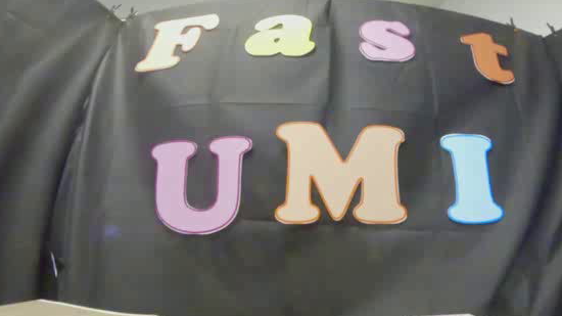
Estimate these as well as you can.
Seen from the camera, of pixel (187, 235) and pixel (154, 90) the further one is pixel (154, 90).
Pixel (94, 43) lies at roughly 103.1 centimetres from the camera.
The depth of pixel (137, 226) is 84.6 centimetres.
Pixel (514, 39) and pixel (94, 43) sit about 147.7 centimetres from each other.
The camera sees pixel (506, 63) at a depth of 90.8 centimetres.
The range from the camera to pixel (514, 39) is 94.2 centimetres.
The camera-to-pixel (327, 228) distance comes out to 79.5 centimetres.
